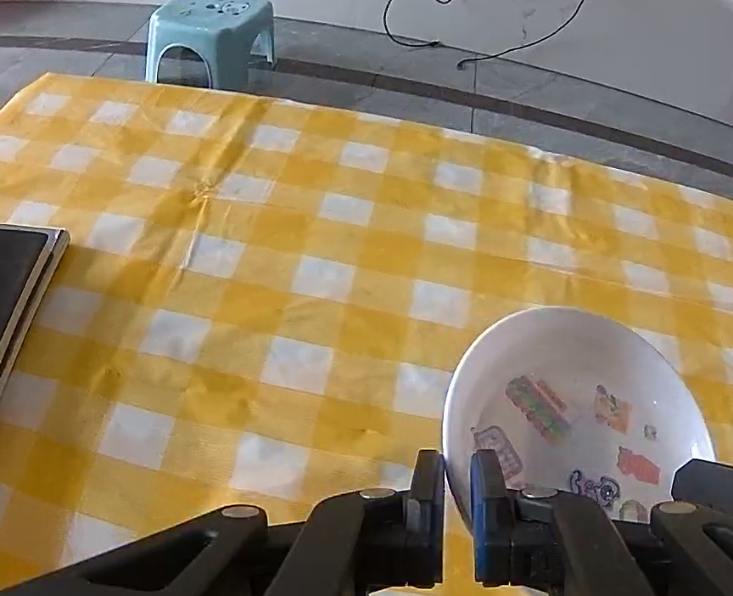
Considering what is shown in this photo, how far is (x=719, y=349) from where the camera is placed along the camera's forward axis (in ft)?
1.089

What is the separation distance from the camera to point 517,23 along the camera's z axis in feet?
4.273

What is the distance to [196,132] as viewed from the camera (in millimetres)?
406

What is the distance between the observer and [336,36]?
4.409 ft

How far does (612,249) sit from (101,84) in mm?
390

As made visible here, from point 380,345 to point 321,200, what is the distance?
0.353 feet

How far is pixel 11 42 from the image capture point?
126.3 centimetres

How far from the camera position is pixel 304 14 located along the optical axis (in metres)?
1.357

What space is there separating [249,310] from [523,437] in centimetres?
17.7

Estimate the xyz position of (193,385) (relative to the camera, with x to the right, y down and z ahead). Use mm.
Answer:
(-80, 39, 282)

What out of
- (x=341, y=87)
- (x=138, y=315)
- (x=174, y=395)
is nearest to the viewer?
(x=174, y=395)

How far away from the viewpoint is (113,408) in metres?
0.269

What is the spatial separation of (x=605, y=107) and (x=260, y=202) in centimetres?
117.8

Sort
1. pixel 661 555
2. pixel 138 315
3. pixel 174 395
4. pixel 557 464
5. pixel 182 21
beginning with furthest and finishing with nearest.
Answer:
1. pixel 182 21
2. pixel 138 315
3. pixel 174 395
4. pixel 557 464
5. pixel 661 555

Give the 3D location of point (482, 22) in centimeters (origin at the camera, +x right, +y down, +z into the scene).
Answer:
(24.3, -62.1, 131.5)

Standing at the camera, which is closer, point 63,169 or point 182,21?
point 63,169

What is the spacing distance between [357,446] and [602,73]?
134.6cm

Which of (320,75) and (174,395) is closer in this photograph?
(174,395)

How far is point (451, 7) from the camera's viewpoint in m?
1.301

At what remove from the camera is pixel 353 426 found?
0.278m

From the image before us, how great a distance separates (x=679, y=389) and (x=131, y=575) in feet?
0.560

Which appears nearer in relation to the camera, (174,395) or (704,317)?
(174,395)

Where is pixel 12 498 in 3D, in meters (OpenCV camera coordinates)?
(-0.156, 0.083, 0.232)
